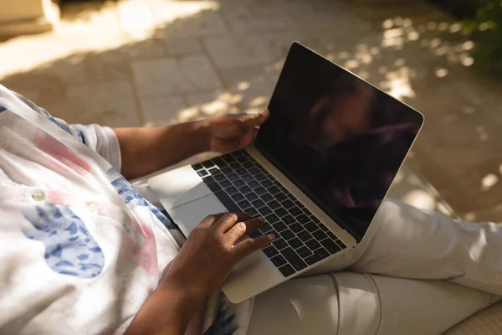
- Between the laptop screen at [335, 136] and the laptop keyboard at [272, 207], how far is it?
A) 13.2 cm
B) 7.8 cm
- A
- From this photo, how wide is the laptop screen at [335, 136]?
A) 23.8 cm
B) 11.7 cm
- A
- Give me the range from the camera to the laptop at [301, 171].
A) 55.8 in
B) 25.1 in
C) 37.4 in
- C
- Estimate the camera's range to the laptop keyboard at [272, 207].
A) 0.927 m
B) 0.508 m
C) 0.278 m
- A
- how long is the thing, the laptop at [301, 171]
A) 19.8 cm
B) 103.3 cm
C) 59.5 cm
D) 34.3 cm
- D
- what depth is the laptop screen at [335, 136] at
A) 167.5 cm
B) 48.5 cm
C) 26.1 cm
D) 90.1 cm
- D
